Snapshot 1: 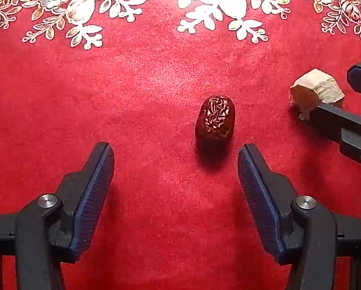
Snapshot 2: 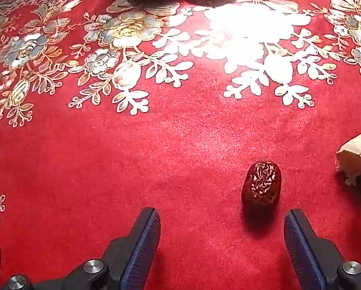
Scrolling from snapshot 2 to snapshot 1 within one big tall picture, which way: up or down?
down

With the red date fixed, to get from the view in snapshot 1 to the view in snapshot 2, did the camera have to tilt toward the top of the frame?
yes

